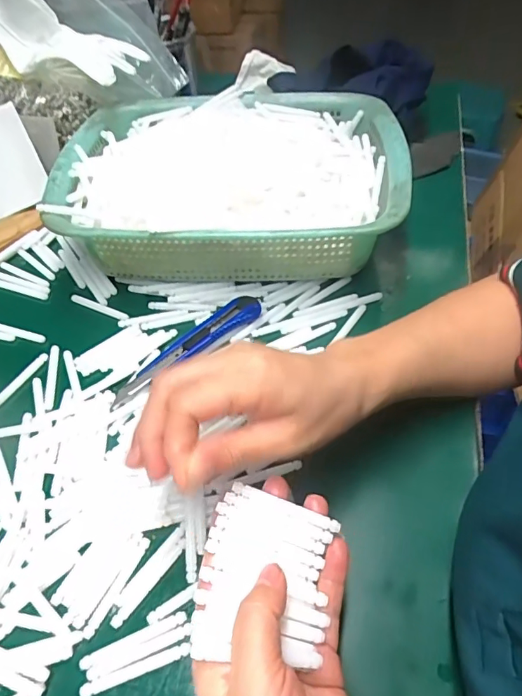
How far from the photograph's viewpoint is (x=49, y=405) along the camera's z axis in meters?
0.364

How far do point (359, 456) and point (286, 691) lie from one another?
17.5 centimetres

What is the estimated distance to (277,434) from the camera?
24.4cm

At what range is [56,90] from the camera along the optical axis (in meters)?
0.475

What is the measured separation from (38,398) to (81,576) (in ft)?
0.457

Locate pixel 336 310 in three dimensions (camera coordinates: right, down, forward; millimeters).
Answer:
(63, -31, 411)

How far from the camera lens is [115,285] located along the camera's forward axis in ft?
1.441

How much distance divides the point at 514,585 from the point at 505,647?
0.084 ft

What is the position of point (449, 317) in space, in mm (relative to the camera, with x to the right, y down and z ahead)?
(127, -20, 328)

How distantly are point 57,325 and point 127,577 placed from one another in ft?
0.720

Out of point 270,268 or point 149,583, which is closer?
point 149,583

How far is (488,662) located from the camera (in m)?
0.216

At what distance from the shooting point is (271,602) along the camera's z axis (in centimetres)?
21.3

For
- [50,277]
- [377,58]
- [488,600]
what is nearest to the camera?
[488,600]

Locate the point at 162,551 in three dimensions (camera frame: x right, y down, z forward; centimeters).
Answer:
(-6.0, 12.4, 29.8)

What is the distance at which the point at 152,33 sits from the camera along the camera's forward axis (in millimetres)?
514

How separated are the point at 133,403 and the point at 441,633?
242 millimetres

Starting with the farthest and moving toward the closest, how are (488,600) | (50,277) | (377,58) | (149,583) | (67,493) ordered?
(377,58) → (50,277) → (67,493) → (149,583) → (488,600)

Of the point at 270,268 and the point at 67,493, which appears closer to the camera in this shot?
the point at 67,493

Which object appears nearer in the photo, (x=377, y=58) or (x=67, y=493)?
(x=67, y=493)

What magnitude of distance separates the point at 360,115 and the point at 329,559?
40.1cm

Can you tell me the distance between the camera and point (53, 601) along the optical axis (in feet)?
0.921

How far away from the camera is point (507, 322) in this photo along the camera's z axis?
325 mm
